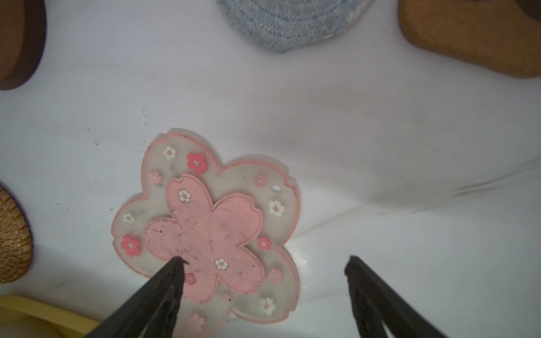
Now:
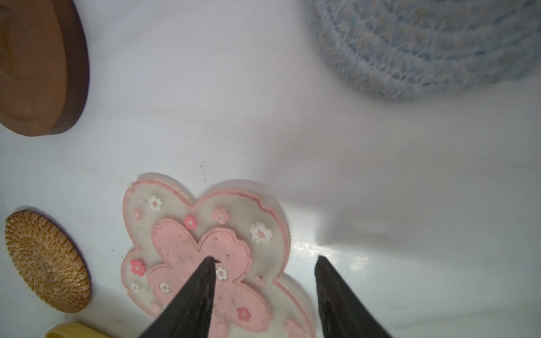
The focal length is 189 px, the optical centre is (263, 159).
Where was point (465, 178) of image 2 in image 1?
[322, 105]
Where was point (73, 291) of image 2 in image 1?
[12, 255]
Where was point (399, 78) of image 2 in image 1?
[272, 33]
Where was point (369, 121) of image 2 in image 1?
[259, 66]
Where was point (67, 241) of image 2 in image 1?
[10, 199]
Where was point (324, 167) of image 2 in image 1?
[234, 104]
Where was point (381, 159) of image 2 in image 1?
[270, 95]
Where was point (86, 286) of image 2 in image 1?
[27, 247]
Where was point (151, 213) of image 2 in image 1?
[97, 159]
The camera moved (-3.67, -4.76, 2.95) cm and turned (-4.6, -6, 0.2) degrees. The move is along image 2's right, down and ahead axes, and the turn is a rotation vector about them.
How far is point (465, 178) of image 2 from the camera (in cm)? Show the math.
Match in image 1: (322, 105)
Lens distortion: small
Corrected for the turn = (322, 105) rotated by (4.6, 6, -0.2) degrees = (346, 85)
Parallax in x = 346 - 465 = -119 px
Pixels from centre = 346 - 263 = 83 px
Depth = (focal length * move right - pixels from centre * move ahead) / parallax = (189 * (-3.67) - 83 * 2.95) / (-119) = (-693.63 - 244.85) / (-119) = -938.48 / (-119) = 7.9 cm
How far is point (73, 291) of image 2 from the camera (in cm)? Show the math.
Match in image 1: (12, 255)
Lens distortion: small, but non-square pixels can throw off triangulation
Depth ~ 18.0 cm
